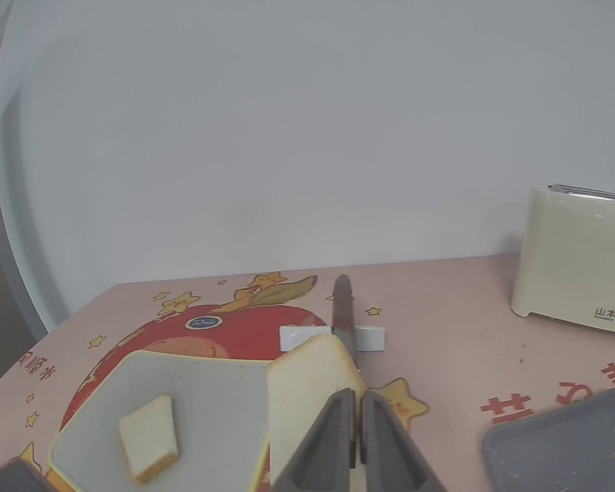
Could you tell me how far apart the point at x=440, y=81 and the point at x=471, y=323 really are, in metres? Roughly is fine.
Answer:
Approximately 0.39 metres.
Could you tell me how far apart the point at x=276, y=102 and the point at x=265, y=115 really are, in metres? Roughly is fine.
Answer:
Approximately 0.03 metres.
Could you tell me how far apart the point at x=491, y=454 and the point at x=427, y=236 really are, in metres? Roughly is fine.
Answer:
Approximately 0.39 metres.
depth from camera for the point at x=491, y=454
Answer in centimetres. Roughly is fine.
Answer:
Approximately 9 centimetres.
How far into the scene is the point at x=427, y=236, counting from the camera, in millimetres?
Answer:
Approximately 433 millimetres.
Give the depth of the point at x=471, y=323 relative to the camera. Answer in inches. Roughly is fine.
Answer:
Approximately 8 inches.
